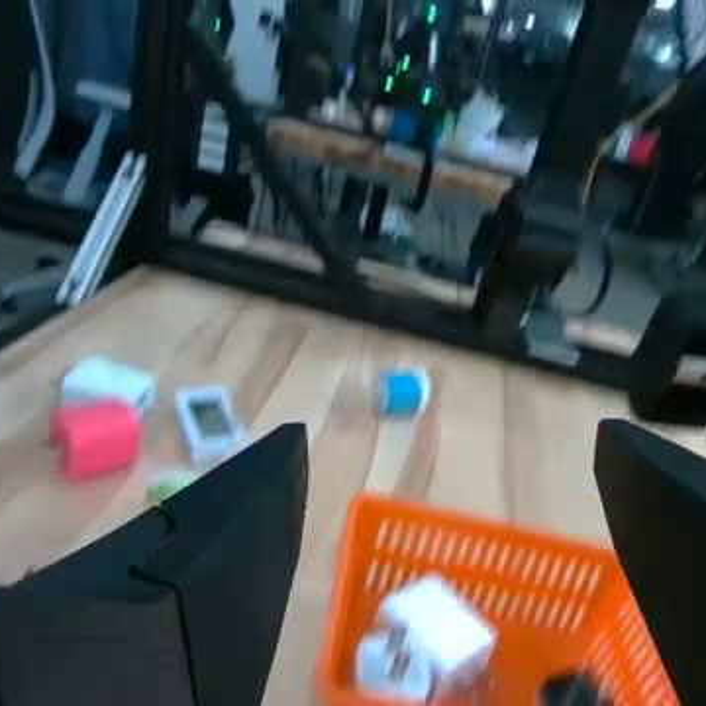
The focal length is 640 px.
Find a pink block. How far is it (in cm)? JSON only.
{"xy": [93, 430], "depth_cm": 35.3}
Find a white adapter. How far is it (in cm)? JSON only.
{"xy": [99, 381], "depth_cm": 40.8}
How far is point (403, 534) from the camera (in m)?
0.32
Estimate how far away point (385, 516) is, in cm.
32.1
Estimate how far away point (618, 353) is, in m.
0.69
